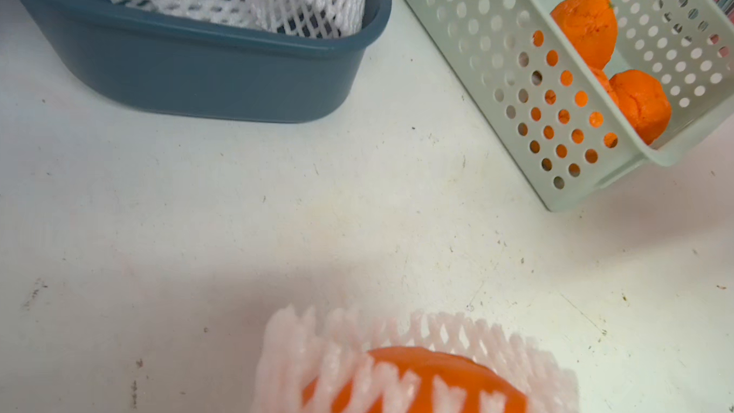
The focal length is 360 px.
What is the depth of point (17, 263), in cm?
14.3
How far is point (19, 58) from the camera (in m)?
0.17
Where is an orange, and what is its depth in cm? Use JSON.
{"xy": [643, 101], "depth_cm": 27.6}
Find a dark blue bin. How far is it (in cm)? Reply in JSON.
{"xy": [164, 63], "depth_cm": 15.1}
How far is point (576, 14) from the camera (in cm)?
27.7
